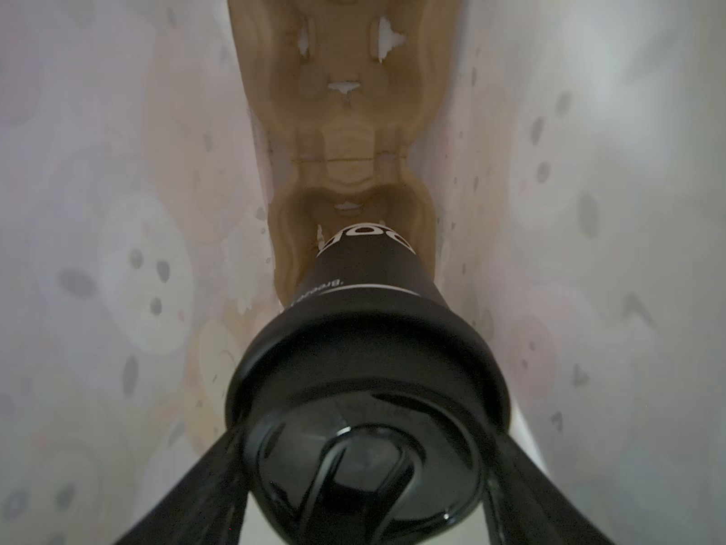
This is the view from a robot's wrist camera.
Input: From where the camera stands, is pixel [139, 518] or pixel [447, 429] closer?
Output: pixel [447, 429]
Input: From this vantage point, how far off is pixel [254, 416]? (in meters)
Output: about 0.070m
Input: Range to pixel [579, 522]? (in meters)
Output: about 0.061m
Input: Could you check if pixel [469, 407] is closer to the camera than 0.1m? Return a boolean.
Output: true
